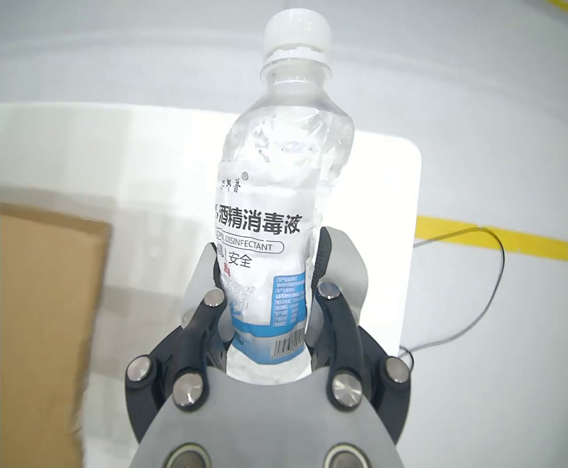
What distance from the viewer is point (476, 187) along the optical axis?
847mm

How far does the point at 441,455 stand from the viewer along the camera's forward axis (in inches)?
30.99

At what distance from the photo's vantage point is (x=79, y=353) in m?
0.261

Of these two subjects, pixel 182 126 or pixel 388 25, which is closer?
pixel 182 126

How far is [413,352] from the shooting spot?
812 mm

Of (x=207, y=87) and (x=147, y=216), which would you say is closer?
(x=147, y=216)

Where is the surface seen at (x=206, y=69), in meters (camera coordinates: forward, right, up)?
(0.886, -0.324, 0.760)

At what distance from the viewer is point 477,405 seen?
80.3 centimetres

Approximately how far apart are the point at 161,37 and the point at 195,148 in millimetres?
1132

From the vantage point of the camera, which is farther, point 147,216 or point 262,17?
point 262,17

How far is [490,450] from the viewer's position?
2.590 ft

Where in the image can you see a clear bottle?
(274, 177)

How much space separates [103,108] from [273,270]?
363 mm

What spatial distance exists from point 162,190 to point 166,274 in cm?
10.8

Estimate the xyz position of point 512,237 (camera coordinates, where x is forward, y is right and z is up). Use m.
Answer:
(0.840, 0.983, 0.024)

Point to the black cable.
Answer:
(503,260)

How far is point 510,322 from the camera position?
0.823 metres

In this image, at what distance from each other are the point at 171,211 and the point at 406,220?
304 mm

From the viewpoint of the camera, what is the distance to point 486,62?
0.901 m
